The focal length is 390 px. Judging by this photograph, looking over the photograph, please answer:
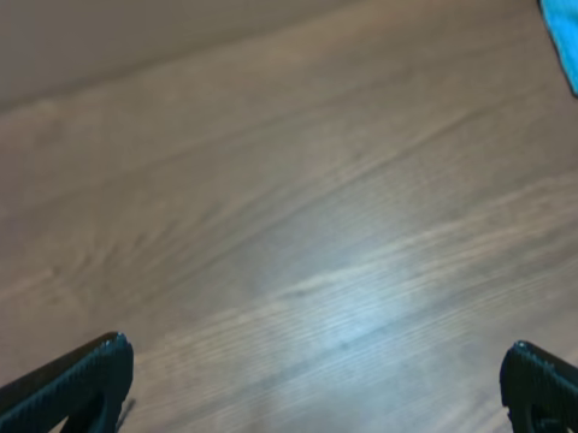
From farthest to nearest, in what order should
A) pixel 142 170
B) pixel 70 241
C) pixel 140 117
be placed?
1. pixel 140 117
2. pixel 142 170
3. pixel 70 241

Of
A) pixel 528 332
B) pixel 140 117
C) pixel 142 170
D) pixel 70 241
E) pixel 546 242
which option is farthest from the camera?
pixel 140 117

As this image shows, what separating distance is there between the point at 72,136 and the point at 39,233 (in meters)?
0.13

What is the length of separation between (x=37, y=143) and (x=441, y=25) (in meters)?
0.56

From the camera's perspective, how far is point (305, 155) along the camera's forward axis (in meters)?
0.47

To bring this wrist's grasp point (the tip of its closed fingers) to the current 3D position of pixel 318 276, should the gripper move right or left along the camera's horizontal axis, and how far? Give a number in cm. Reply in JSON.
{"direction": "right", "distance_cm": 2.4}

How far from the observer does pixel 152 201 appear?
46.0 cm

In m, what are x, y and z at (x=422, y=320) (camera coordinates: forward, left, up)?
(0.370, -0.129, -0.101)

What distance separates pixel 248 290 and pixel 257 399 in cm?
10.3

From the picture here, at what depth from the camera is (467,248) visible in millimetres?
396

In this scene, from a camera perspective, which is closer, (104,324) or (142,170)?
(104,324)

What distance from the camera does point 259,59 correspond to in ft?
1.78

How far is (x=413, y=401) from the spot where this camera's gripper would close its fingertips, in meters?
0.30

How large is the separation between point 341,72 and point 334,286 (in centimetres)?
29.4

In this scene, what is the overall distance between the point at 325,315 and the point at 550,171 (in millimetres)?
307

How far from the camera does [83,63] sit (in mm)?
525

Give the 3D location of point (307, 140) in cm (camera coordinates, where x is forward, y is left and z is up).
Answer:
(47.7, -2.3, 9.3)

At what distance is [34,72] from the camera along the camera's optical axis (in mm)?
515

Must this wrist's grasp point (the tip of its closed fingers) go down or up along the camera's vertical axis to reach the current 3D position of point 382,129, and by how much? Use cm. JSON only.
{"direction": "up", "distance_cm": 14.1}

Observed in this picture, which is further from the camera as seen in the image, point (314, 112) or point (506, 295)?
point (314, 112)

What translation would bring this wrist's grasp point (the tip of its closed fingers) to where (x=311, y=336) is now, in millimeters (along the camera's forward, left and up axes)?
(280, -15, -81)

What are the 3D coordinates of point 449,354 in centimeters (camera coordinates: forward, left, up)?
(35.3, -15.0, -12.9)

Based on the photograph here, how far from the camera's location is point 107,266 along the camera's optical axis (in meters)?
0.43

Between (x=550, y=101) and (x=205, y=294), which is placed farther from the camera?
(x=550, y=101)

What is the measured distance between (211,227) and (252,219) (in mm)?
45

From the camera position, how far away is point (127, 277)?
16.61 inches

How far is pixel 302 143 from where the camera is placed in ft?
1.56
